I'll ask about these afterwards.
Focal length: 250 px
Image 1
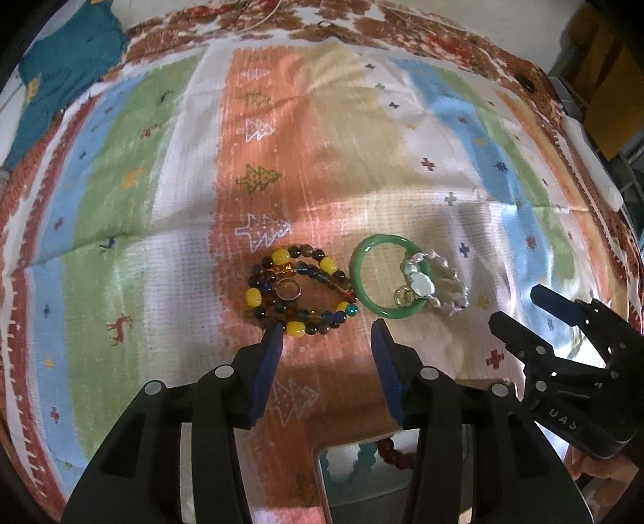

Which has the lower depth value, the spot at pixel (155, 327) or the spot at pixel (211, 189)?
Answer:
spot at pixel (155, 327)
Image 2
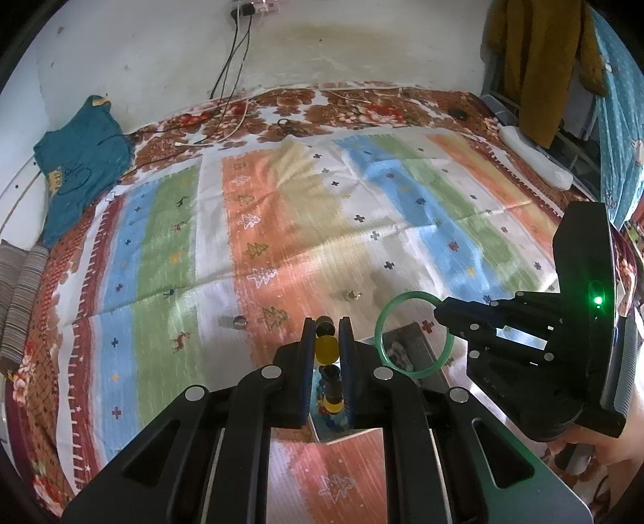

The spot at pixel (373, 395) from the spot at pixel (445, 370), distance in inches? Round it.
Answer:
10
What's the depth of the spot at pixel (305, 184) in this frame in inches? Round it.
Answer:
20
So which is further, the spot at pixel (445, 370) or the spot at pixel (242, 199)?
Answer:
spot at pixel (242, 199)
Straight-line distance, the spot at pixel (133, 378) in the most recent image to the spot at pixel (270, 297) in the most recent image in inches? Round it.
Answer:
10
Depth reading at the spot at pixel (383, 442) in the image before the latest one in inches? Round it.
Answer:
6
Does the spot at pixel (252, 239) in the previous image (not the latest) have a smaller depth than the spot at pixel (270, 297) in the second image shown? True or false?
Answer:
True
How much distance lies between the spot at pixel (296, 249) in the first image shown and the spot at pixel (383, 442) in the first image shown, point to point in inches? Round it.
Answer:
7
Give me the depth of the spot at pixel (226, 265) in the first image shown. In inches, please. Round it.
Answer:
7
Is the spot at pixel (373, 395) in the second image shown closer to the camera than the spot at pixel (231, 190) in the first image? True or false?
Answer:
True
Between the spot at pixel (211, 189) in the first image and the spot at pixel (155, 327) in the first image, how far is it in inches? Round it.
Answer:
5
